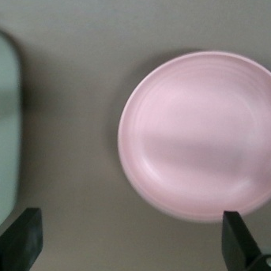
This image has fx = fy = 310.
Centering the tool tip on the pale pink plate at <208, 136> calls for a sideways translation of 8 cm right.
From where the picture was taken, the pale pink plate at <208, 136> is about 36 cm away.
